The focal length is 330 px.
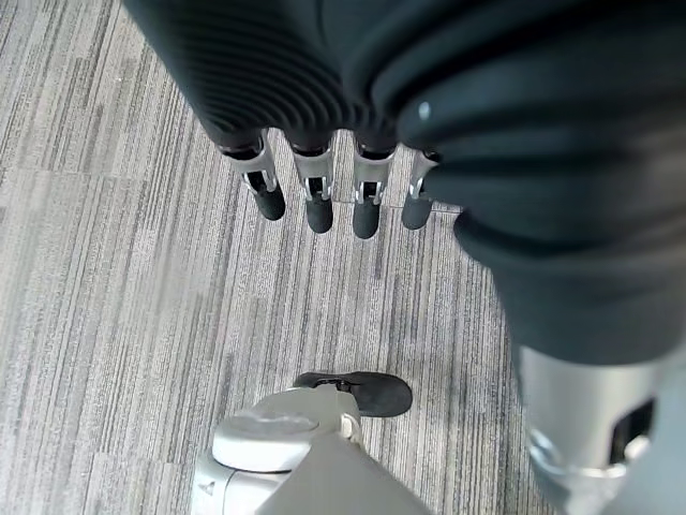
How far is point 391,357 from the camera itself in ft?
1.594

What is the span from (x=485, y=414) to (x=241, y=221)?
1.501ft

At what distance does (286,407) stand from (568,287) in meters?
0.220

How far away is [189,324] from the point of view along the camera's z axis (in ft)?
1.653

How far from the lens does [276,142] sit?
54.1 centimetres

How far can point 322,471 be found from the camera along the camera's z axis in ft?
0.505

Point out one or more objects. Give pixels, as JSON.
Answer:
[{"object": "grey striped floor", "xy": [98, 279]}]

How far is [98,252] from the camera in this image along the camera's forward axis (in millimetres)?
524

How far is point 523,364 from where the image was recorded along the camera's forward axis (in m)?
0.067

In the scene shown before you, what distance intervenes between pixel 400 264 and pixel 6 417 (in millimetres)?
632

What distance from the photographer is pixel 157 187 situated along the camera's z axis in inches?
21.12

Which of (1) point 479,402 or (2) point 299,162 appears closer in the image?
(2) point 299,162

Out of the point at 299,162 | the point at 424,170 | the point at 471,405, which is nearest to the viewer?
the point at 424,170

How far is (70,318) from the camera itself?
1.680 feet

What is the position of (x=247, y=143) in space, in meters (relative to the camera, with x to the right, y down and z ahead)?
(-0.032, -0.042, 0.105)

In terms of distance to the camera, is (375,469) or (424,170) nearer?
(424,170)

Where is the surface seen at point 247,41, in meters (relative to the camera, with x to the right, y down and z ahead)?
(-0.019, -0.044, 0.062)

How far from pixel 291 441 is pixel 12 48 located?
85.5 cm
